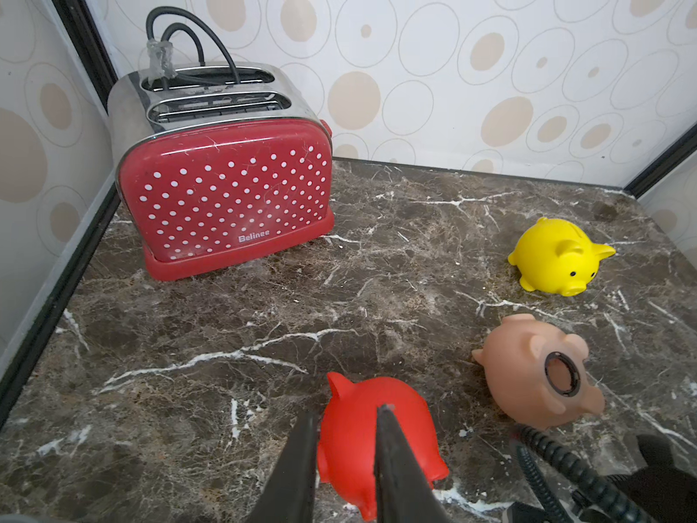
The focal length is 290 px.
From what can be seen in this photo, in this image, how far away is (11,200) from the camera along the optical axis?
36.6cm

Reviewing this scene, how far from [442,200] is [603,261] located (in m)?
0.33

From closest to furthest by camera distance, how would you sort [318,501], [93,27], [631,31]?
[318,501], [93,27], [631,31]

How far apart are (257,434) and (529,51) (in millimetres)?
721

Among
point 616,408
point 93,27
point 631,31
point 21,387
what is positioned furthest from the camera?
point 631,31

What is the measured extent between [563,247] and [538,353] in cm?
19.8

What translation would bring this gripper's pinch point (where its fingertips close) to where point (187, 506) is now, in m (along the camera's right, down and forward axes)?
(-0.156, 0.173, 0.187)

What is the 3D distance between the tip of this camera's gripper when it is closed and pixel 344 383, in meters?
0.21

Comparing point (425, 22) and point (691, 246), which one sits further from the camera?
point (691, 246)

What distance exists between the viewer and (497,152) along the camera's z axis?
69.1 centimetres

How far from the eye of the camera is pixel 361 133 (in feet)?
2.07

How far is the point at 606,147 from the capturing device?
27.53 inches

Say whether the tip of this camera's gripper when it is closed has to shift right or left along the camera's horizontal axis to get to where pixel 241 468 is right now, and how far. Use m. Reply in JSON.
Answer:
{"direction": "left", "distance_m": 0.112}

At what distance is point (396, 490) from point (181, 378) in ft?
1.17

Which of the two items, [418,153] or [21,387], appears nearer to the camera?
[21,387]

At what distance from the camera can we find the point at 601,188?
2.397ft

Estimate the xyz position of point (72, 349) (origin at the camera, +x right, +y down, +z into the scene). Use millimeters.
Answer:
(-326, 97, 340)

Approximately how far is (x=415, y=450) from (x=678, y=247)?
2.836 ft

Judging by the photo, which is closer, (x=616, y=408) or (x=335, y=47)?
(x=616, y=408)

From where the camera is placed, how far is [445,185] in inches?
24.95

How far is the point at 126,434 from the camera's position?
305 mm

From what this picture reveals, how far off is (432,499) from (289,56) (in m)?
0.60

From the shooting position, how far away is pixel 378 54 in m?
0.52

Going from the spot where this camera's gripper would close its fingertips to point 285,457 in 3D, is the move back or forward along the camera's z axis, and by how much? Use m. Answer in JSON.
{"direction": "back", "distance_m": 0.023}

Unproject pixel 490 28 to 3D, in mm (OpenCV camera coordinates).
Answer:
(243, -374, 505)

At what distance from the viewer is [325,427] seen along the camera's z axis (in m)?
0.28

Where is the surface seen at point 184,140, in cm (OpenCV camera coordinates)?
(-16.4, -11.2, 28.9)
